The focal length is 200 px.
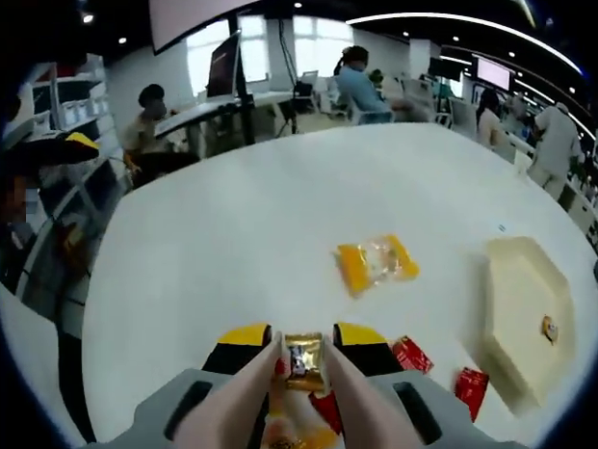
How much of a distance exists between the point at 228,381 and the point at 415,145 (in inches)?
22.15

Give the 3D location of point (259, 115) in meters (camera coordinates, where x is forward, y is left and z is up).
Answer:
(2.102, 0.463, 1.274)

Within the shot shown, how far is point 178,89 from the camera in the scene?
9.248 feet

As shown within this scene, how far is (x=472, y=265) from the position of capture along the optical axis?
164 mm

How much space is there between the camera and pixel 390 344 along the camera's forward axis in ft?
0.406

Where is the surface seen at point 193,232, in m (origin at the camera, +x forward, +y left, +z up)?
(0.236, 0.136, -0.010)

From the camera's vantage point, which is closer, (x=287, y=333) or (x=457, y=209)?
(x=287, y=333)

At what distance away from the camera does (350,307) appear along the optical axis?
0.153 metres

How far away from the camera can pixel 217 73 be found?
1.789 ft

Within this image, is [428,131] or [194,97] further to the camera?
[194,97]

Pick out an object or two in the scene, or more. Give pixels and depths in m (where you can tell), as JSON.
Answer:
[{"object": "cream hexagonal tray", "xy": [526, 320]}, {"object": "gold-wrapped candy", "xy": [303, 361], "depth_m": 0.115}, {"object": "white table", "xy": [231, 242], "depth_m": 0.219}]

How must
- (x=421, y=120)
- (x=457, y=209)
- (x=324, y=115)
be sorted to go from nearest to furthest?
1. (x=457, y=209)
2. (x=421, y=120)
3. (x=324, y=115)

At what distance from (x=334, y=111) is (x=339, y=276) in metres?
4.389

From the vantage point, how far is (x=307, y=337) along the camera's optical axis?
0.131 m

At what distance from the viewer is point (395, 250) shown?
0.585 ft

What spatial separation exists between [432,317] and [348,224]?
13.7 cm

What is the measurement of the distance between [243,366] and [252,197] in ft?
0.813

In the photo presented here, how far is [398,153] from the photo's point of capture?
0.388 metres
